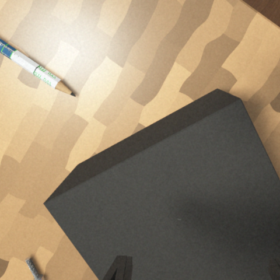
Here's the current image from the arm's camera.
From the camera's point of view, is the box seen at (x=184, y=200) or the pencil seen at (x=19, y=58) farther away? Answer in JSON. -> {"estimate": "pencil"}
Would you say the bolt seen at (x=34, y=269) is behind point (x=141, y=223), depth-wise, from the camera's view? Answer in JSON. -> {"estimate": true}
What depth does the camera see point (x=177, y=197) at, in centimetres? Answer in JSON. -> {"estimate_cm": 19.0}
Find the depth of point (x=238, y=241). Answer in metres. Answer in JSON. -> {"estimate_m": 0.195}
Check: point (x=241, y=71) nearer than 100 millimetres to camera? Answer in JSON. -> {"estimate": false}
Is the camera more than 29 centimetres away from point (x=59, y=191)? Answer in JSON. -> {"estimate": false}
